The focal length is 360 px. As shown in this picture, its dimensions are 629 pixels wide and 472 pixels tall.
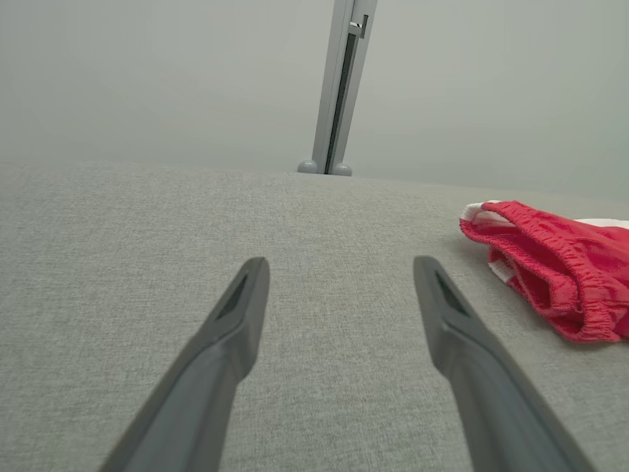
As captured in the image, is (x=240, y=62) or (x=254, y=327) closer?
(x=254, y=327)

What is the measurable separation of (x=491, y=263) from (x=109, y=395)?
25.2 centimetres

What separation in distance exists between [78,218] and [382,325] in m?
0.218

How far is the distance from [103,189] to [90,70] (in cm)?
40.0

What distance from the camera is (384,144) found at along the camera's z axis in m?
0.733

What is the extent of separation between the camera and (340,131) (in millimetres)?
708

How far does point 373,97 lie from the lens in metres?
0.674

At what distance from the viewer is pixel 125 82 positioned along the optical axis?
1.995ft

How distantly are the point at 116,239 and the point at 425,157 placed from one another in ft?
2.128

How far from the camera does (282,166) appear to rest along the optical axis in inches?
28.69

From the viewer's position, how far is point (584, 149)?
2.530 ft

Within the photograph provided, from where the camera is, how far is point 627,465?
155mm

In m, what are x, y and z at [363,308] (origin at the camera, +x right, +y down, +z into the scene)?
(0.030, 0.043, 0.217)

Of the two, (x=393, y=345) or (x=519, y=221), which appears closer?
(x=393, y=345)

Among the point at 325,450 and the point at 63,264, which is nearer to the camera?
the point at 325,450

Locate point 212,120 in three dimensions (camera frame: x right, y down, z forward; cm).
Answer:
(-17.7, -20.4, 65.9)

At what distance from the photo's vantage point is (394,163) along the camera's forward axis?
0.759 meters
